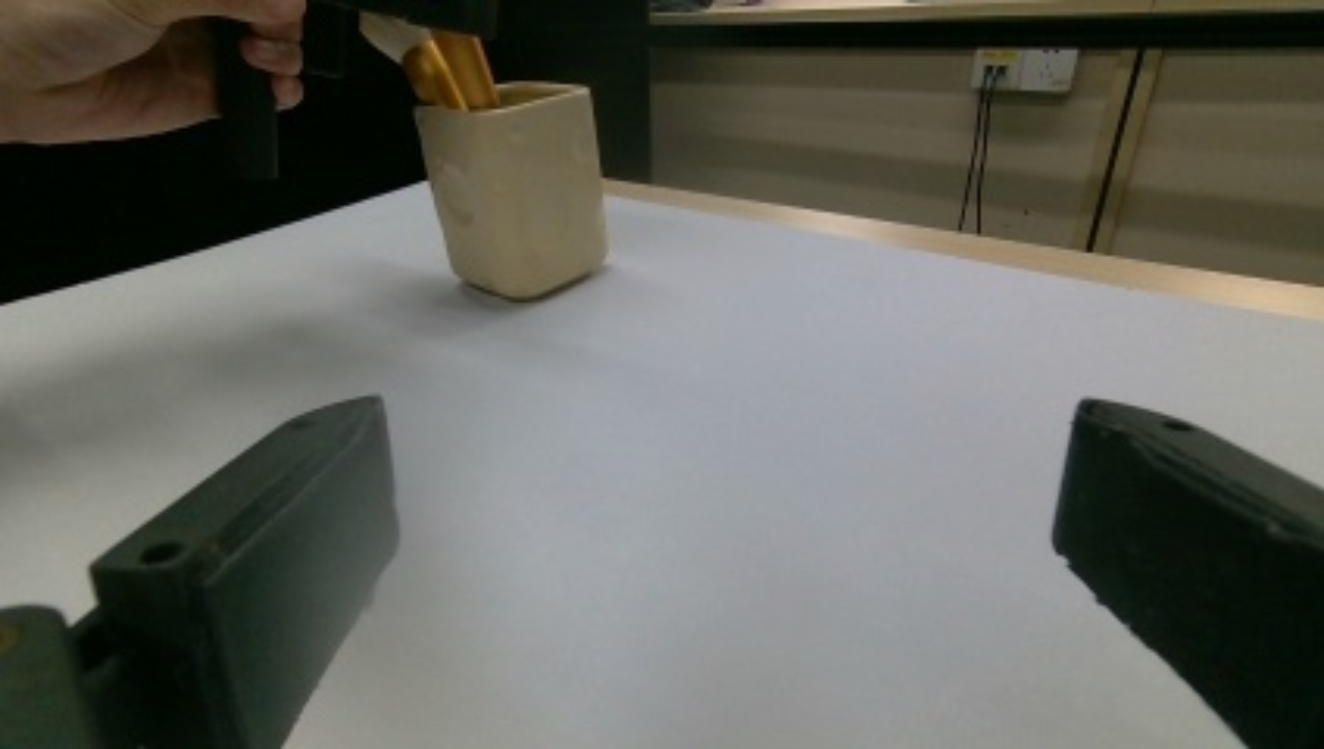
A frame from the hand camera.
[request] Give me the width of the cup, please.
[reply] approximately 9.7 centimetres
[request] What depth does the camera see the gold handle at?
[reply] approximately 36.9 centimetres
